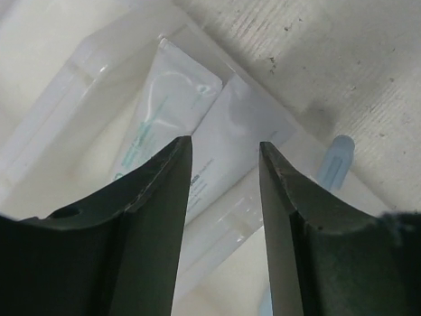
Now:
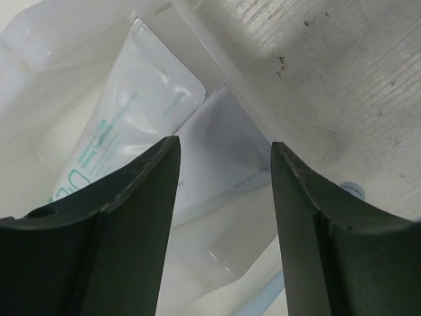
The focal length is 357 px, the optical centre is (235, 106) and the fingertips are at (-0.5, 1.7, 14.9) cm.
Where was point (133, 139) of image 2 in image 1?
[166, 135]
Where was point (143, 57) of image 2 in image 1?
[170, 66]
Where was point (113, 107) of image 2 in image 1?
[149, 111]
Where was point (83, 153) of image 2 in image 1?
[126, 156]
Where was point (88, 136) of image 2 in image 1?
[129, 140]
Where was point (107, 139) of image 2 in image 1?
[146, 138]
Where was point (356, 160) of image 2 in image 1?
[344, 128]
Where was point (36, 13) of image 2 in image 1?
[96, 37]
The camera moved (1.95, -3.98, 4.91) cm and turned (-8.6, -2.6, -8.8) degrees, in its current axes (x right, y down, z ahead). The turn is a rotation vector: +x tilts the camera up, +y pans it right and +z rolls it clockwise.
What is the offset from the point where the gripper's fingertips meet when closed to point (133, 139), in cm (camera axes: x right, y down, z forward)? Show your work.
In image 1: (166, 135)
Lens distortion: small
Without the rotation = (166, 135) rotated by (8.6, 2.6, 8.8) degrees = (183, 72)
Parallax in y = 72 - 139 = -67 px
Pixels from centre = 72 - 106 = -34 px
Depth = (focal length · move down - pixels from centre · move ahead) / parallax = (357 · (-3.98) - (-34) · 4.91) / (-67) = (-1420.86 - (-166.94)) / (-67) = -1253.92 / (-67) = 18.7 cm
Right of the camera = (x - centre x) · depth / focal length = (133 - 235) · 18.7 / 357 = -5.3 cm
Down from the camera = (y - centre y) · depth / focal length = (139 - 106) · 18.7 / 357 = 1.7 cm
From the fingertips = (right, down, depth) - fingertips = (-5.3, 1.7, 18.7) - (-0.5, 1.7, 14.9) = (-4.8, 0.0, 3.8) cm
Would the fingertips close on that exact spot? no
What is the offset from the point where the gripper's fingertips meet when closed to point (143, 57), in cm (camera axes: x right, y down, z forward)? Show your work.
In image 1: (170, 66)
Lens distortion: small
Without the rotation = (170, 66) rotated by (8.6, 2.6, 8.8) degrees = (196, 2)
Parallax in y = 2 - 57 = -55 px
Pixels from centre = 2 - 106 = -104 px
Depth = (focal length · move down - pixels from centre · move ahead) / parallax = (357 · (-3.98) - (-104) · 4.91) / (-55) = (-1420.86 - (-510.64)) / (-55) = -910.22 / (-55) = 16.5 cm
Right of the camera = (x - centre x) · depth / focal length = (143 - 235) · 16.5 / 357 = -4.3 cm
Down from the camera = (y - centre y) · depth / focal length = (57 - 106) · 16.5 / 357 = -2.3 cm
From the fingertips = (right, down, depth) - fingertips = (-4.3, -2.3, 16.5) - (-0.5, 1.7, 14.9) = (-3.8, -4.0, 1.6) cm
Would the fingertips close on that exact spot? no
